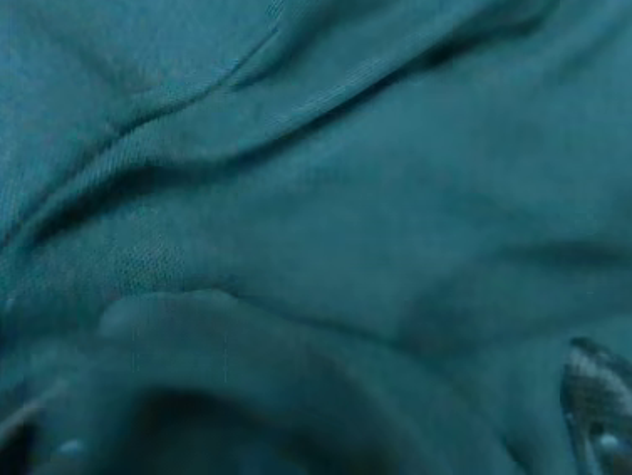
three-part fingertip move to the cloth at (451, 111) (mm) ... 33 to the right, 16 up, 88 forward
